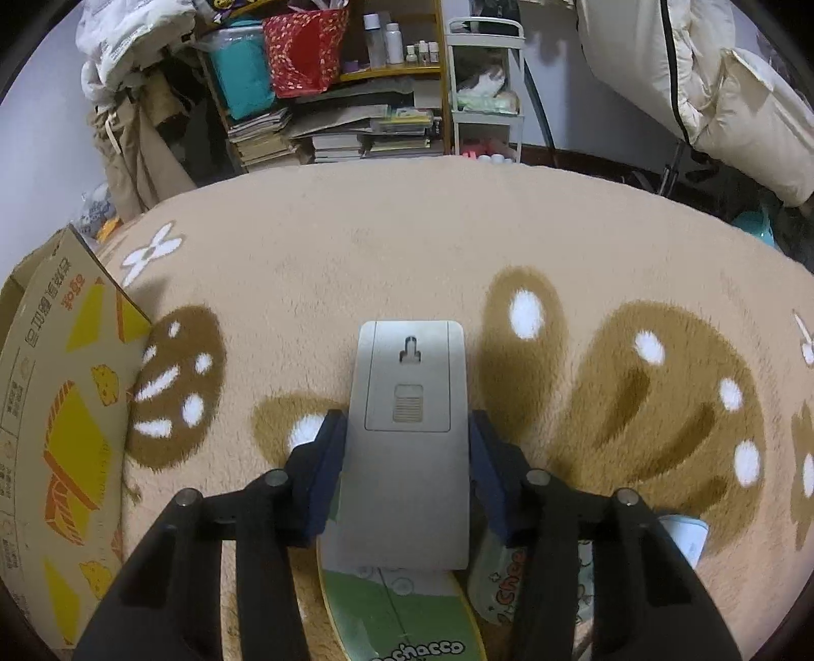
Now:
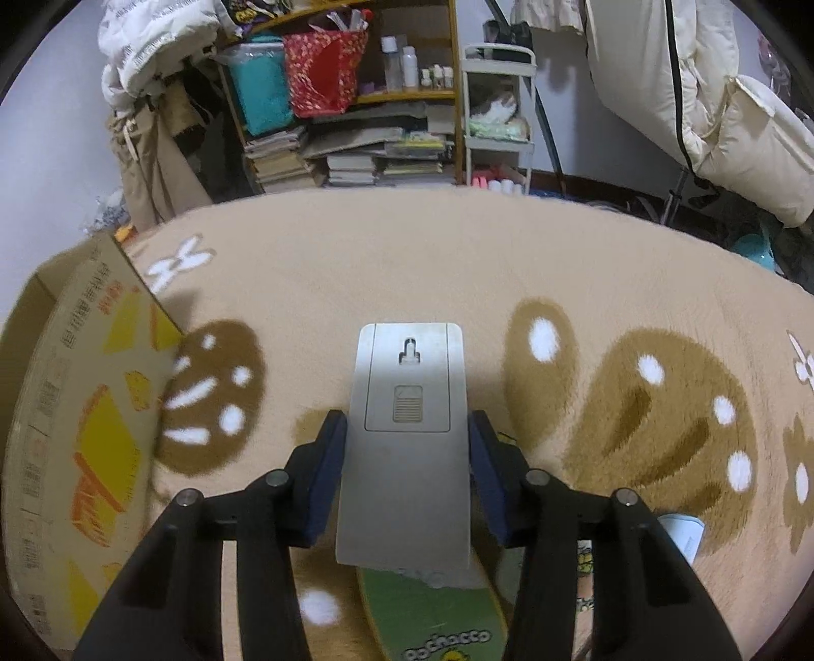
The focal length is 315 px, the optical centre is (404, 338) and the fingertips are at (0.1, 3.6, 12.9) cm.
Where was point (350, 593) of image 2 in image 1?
[313, 596]
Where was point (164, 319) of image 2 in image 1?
[131, 309]
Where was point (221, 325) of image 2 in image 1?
[186, 312]
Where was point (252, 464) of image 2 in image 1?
[212, 457]
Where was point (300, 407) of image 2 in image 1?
[260, 395]
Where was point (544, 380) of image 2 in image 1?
[526, 360]
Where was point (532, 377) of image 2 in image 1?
[512, 356]
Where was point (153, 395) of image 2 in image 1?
[122, 389]
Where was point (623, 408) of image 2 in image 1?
[619, 392]
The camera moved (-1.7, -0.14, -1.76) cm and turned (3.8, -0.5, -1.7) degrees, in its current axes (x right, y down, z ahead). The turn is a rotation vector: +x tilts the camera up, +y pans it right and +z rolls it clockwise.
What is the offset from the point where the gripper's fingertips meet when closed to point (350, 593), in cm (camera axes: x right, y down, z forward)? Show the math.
In image 1: (313, 596)
Lens distortion: too large to triangulate
Depth by eye: about 10.6 cm
Right of the camera: about -2.4 cm
Down from the camera: about 11.6 cm
From the fingertips = (right, down, depth) - fingertips = (-2.4, 11.6, 10.6) - (0.1, 3.6, 12.9) = (-2.5, 8.0, -2.3) cm
Between the fingers? no
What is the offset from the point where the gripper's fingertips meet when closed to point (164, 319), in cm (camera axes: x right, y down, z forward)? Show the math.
In image 1: (131, 309)
Lens distortion: too large to triangulate
Depth by eye: about 17.8 cm
Right of the camera: about -17.3 cm
Down from the camera: about -1.4 cm
From the fingertips = (right, down, depth) - fingertips = (-17.3, -1.4, 17.8) - (0.1, 3.6, 12.9) = (-17.4, -5.0, 4.9) cm
Between the fingers? no
